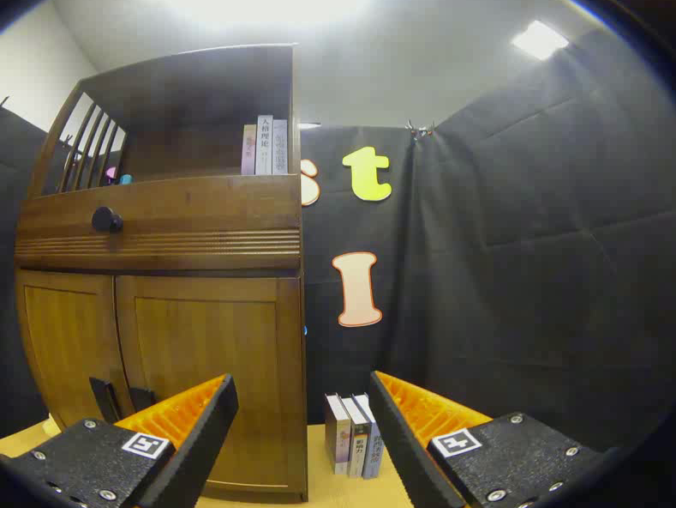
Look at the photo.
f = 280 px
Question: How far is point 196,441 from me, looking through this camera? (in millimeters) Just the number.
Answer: 69

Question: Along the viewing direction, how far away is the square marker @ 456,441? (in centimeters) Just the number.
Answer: 6.4

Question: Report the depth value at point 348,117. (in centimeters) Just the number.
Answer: 111.4

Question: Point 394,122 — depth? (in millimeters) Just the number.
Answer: 1145

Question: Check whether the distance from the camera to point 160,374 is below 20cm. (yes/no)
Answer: no

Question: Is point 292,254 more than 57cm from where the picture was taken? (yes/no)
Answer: no

